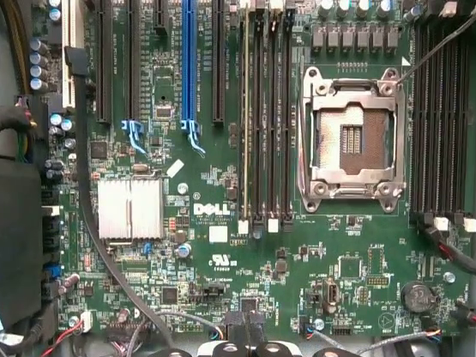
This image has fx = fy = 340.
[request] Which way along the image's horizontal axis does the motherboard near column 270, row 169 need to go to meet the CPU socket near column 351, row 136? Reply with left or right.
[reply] right
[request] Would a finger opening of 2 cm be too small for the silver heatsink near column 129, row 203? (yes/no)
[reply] yes
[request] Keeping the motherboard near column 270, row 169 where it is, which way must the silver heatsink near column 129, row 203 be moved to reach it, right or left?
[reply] right
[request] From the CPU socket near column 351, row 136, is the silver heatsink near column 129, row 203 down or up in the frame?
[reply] down
